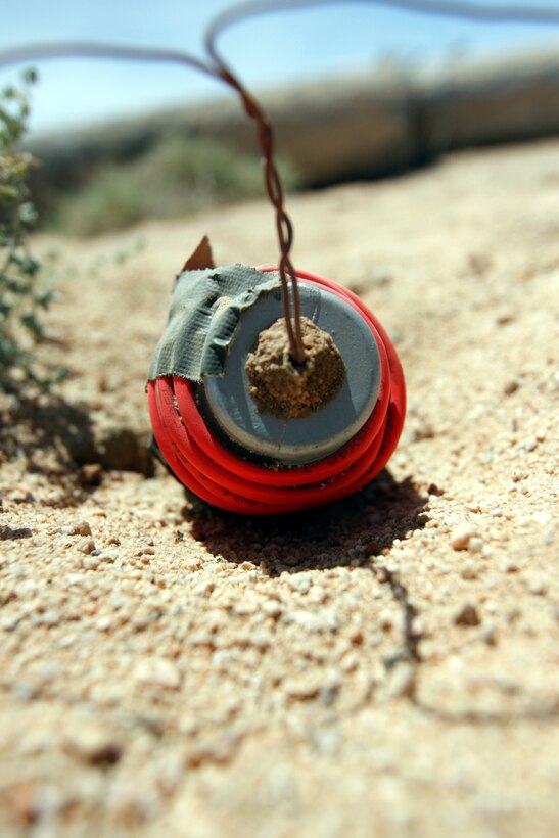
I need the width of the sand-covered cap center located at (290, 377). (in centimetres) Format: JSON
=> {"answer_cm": 3.4}
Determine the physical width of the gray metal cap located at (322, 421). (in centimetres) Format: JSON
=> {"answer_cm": 6.4}
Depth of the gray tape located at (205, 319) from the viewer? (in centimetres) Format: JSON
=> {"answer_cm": 35.3}
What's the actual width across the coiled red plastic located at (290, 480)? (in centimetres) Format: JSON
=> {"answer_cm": 8.9}
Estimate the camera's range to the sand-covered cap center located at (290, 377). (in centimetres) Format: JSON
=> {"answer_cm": 33.5}
